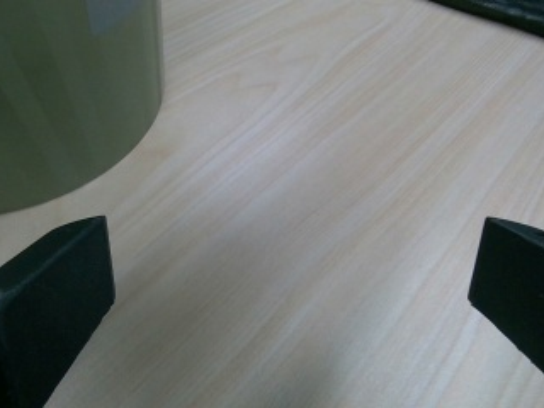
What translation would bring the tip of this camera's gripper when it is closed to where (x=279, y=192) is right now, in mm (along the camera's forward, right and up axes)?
(68, -2, 13)

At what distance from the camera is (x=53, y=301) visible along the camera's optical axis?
6.3cm

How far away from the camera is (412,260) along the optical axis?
170 mm

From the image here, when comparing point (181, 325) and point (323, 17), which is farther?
point (323, 17)

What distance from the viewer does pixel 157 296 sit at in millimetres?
149

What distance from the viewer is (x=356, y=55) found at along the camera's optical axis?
246mm

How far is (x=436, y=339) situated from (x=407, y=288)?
23mm

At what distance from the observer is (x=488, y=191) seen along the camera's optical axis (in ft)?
0.643

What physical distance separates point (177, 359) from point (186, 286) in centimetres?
2.9

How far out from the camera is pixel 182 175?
0.181 meters

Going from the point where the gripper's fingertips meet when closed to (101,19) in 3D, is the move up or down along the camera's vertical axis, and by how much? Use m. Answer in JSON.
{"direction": "up", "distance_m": 0.073}

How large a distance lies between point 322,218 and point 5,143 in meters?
0.133

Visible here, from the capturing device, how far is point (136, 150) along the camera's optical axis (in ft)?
0.612

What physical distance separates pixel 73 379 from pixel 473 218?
0.619 feet

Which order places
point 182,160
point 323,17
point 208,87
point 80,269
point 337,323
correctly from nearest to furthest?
point 80,269, point 337,323, point 182,160, point 208,87, point 323,17

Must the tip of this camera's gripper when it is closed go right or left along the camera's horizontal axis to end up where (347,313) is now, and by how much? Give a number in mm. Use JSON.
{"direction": "right", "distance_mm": 26}

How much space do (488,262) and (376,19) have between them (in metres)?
0.240

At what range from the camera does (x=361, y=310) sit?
15.5 cm

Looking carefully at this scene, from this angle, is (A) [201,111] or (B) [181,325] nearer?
(B) [181,325]

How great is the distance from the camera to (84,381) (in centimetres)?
13.0

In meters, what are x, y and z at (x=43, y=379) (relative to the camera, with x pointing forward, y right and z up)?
(0.060, -0.038, -0.030)

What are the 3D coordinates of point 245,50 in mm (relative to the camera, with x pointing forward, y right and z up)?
(238, -17, 99)

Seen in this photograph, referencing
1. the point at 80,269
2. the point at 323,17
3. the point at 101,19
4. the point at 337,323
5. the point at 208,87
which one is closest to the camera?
the point at 80,269

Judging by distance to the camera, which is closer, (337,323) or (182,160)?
(337,323)

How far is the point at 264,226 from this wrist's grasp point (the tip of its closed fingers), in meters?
0.058

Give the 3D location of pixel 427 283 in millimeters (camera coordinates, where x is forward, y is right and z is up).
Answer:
(165, 69, -35)
